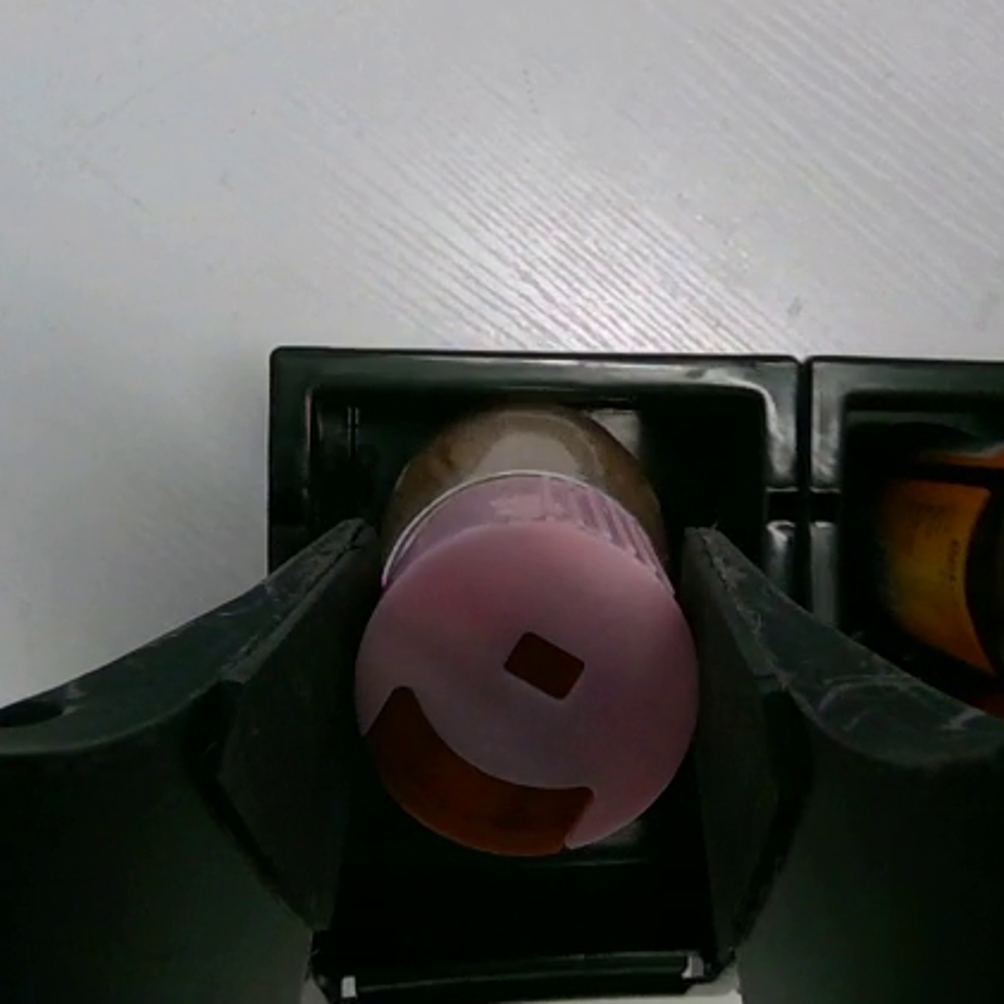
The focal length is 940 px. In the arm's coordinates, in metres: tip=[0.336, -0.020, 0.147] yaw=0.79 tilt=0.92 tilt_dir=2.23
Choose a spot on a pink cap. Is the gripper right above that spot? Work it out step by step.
Pink cap: at (528, 657)
Where the gripper would land: (532, 546)
Error right in the image ≈ -0.004 m
Error up in the image ≈ -0.012 m
Image right, in the arm's axes = (cos(yaw), sin(yaw)) = (cos(0.79), sin(0.79)) = (0.704, 0.710)
Image up, in the arm's axes = (-sin(yaw), cos(yaw)) = (-0.710, 0.704)
Move = error right × image right + error up × image up = -0.004 × (0.704, 0.710) + (-0.012) × (-0.710, 0.704) = (0.006, -0.011) m
New position = tip + move = (0.336, -0.020) + (0.006, -0.011) = (0.342, -0.031) m
Distance to move = √(0.006² + (-0.011)²) = 0.013 m
Lined up (within 0.02 m)? 0.013 < 0.02, so yes
